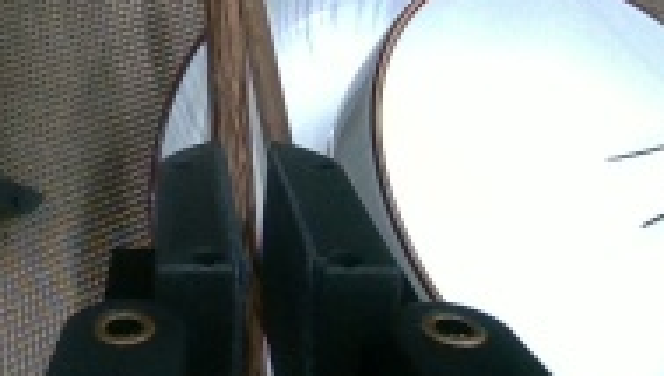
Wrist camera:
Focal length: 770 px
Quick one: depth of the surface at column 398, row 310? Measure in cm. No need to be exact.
8 cm

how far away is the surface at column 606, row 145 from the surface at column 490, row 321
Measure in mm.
145 mm

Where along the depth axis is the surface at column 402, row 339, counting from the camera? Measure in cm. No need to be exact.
7 cm

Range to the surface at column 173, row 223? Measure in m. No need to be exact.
0.08 m

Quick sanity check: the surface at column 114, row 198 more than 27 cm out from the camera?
Nope

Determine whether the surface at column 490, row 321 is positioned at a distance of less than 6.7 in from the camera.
Yep

